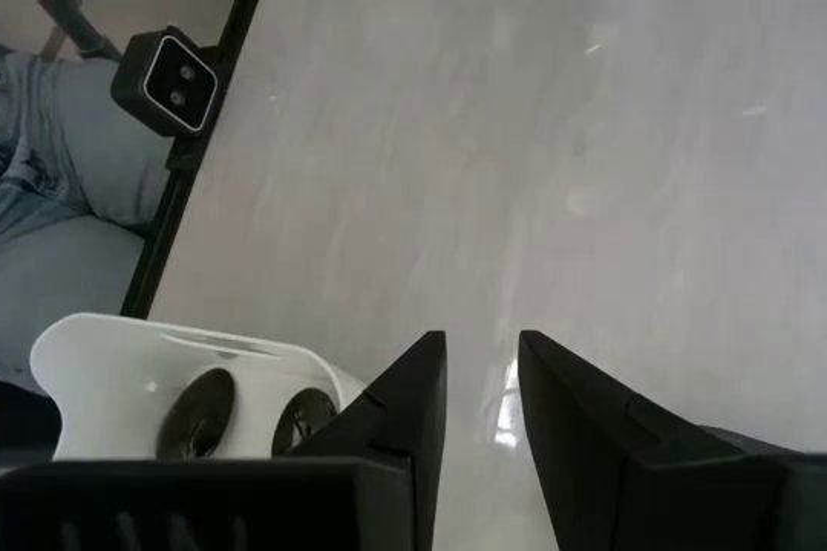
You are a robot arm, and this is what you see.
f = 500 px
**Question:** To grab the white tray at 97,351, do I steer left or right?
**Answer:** left

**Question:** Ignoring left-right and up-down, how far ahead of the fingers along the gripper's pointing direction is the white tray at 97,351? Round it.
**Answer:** approx. 9 centimetres

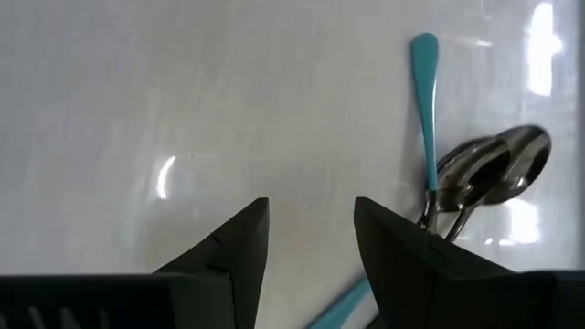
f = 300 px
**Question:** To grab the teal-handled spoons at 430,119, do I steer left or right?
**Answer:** right

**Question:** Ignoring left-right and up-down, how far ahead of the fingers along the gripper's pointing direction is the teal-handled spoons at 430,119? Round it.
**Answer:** approx. 9 centimetres

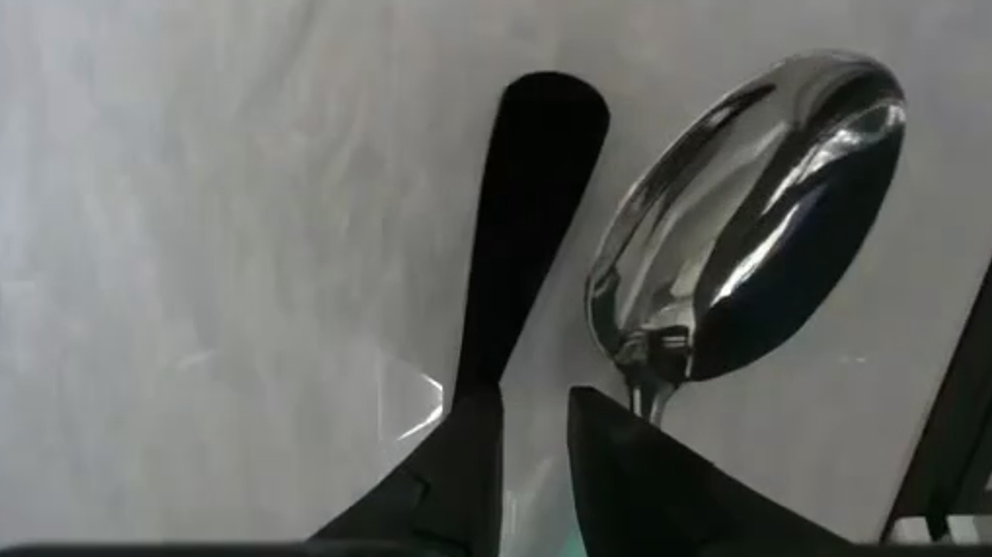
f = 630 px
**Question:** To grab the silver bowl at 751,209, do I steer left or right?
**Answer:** right

